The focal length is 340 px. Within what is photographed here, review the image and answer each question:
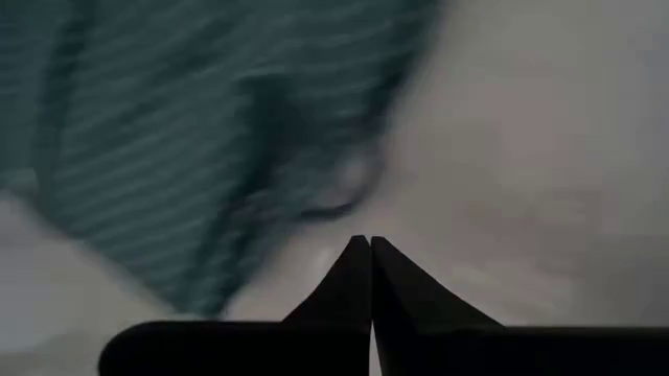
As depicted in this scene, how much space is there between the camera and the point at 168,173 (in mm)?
186

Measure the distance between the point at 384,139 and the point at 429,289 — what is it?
9.3cm

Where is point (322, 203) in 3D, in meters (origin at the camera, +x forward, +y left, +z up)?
(0.163, 0.006, -0.007)

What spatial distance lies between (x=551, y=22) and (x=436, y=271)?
0.354 feet

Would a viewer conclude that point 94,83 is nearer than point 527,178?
No

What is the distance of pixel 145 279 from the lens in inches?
7.88

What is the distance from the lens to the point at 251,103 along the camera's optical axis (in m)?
0.167

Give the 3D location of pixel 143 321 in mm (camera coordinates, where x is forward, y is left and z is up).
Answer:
(224, 128, -88)

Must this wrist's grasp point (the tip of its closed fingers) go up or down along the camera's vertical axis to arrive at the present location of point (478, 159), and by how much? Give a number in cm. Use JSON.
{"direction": "up", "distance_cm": 3.1}

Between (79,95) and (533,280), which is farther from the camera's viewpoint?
(79,95)

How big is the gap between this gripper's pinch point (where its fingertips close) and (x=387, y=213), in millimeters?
47

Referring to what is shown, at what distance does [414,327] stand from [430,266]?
0.311ft

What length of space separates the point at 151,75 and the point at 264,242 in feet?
0.361

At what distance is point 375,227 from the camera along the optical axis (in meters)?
0.157

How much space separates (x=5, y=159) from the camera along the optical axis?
22.2cm

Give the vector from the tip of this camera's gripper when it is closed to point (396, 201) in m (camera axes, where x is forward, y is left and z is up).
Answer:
(0.042, -0.017, 0.013)

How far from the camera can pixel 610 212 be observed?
0.125 m

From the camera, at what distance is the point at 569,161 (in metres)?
0.128

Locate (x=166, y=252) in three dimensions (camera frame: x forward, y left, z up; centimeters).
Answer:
(19.3, 9.7, -3.6)

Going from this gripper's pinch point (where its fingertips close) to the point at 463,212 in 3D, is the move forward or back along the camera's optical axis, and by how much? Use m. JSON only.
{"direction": "forward", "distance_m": 0.033}

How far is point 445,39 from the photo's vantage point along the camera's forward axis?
0.138 metres

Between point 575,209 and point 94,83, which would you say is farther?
point 94,83

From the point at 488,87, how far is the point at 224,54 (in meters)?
0.124

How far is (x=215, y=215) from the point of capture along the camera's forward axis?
0.595ft

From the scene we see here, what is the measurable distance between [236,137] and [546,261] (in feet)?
0.491
